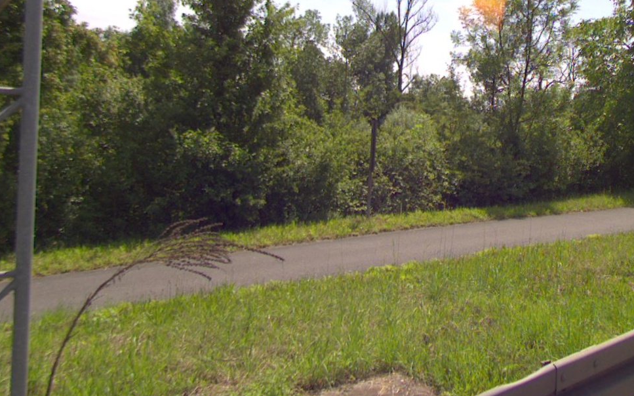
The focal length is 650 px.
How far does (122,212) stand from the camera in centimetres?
1208

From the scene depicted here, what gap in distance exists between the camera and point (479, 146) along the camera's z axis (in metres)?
15.4

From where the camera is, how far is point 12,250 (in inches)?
404

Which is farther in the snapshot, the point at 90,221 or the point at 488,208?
the point at 488,208

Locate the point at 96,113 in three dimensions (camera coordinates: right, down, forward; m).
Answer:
(-3.48, -1.32, 10.74)

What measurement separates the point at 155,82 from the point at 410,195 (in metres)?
5.61

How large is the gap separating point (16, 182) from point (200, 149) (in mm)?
2740

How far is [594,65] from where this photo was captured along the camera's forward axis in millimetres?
18924

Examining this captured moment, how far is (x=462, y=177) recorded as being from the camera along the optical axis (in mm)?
14175

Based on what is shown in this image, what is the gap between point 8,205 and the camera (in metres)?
10.0

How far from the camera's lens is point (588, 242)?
926cm

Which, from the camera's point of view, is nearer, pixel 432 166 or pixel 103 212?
pixel 103 212

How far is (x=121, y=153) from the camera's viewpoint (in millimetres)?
10681

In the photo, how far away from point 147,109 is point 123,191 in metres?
1.37

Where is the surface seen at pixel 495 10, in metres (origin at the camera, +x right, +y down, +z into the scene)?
(4.53, -4.59, 15.91)

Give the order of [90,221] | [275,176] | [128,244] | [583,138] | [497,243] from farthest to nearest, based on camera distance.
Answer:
1. [583,138]
2. [275,176]
3. [90,221]
4. [128,244]
5. [497,243]

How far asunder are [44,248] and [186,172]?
2.36 metres

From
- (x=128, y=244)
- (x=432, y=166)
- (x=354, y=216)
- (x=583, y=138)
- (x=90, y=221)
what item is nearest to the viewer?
(x=128, y=244)

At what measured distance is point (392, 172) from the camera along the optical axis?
47.3 feet

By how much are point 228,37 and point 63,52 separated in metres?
2.65

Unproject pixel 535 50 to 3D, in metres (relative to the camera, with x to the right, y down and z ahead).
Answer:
(5.39, -3.50, 15.40)

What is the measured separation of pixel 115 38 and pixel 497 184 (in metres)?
8.46

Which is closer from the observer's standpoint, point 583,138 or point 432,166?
point 432,166
